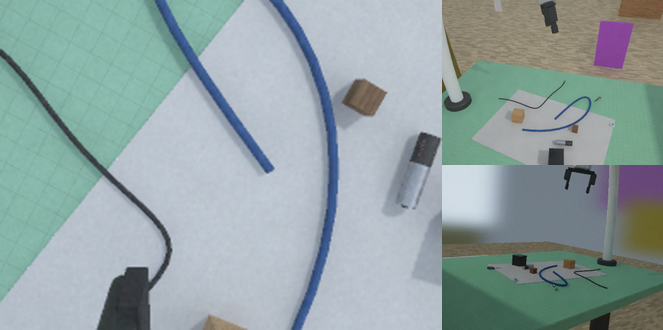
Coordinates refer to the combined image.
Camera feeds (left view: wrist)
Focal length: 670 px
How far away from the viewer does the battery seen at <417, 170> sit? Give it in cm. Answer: 44.6 cm
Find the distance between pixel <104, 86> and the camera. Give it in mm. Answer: 428 mm
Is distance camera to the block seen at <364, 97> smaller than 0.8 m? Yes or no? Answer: yes
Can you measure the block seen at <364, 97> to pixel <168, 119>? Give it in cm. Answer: 12.6 cm
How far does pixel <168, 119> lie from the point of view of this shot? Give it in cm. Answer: 43.4 cm
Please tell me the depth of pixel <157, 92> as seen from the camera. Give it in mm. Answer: 433 mm
